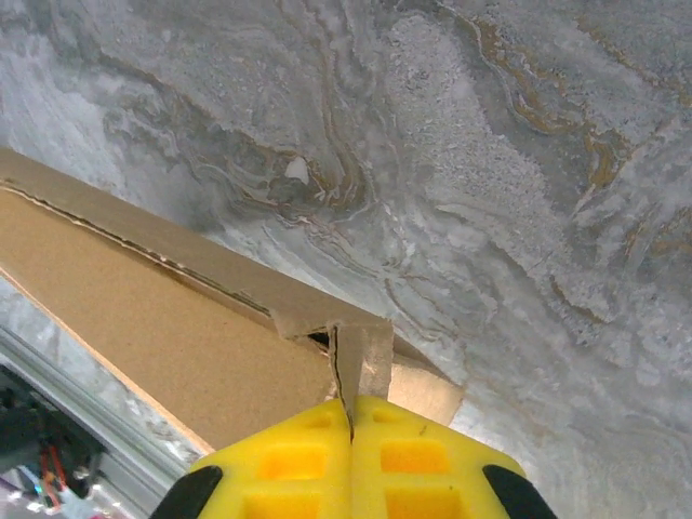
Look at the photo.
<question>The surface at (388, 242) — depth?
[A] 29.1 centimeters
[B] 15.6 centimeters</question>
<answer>[A]</answer>
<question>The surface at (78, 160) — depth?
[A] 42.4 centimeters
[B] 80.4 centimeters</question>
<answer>[A]</answer>
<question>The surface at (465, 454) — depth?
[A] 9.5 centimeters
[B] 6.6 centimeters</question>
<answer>[B]</answer>
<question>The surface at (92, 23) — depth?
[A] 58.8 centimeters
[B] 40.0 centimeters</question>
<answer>[B]</answer>
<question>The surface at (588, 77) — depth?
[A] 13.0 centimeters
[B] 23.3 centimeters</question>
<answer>[B]</answer>
